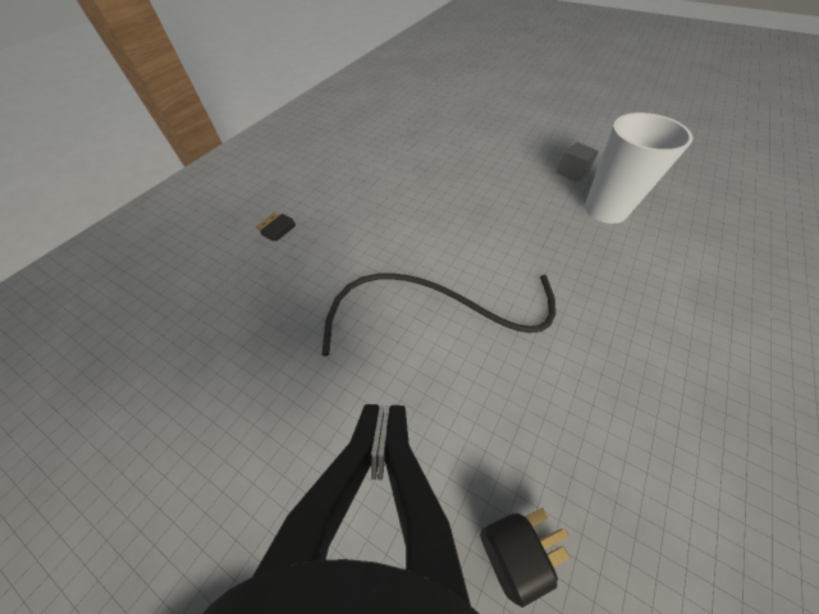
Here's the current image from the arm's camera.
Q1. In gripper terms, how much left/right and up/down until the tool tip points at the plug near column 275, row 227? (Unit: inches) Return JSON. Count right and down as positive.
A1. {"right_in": -5.6, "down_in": -3.8}

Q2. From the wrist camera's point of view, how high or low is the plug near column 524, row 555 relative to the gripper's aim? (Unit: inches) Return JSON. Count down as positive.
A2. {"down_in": 3.2}

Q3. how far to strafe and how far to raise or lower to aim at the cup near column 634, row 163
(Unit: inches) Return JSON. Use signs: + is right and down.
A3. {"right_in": 8.9, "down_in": -6.1}

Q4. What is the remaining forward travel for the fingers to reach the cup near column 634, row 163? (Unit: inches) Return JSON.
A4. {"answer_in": 7.3}

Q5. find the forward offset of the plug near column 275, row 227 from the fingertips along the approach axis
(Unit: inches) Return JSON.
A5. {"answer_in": 9.3}

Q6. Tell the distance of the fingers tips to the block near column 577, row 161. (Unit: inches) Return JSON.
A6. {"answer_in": 15.7}

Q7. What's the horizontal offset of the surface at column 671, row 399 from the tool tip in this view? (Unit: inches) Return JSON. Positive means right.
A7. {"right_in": 8.8}

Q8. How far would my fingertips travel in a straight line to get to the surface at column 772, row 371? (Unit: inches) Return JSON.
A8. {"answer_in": 13.1}

